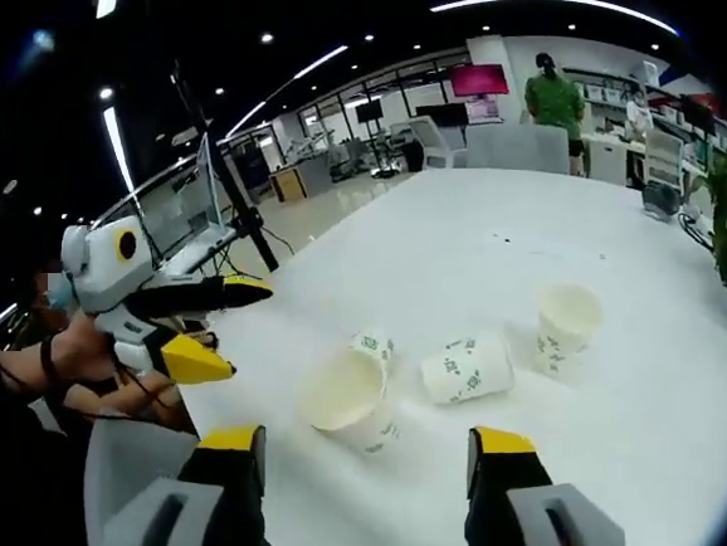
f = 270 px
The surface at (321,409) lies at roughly 0.18 m from the camera.
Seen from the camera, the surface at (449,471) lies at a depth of 0.18 m.
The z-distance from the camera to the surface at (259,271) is 2.67 m.
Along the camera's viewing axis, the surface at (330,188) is 4.93 m out.
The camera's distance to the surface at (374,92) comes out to 4.80 m.
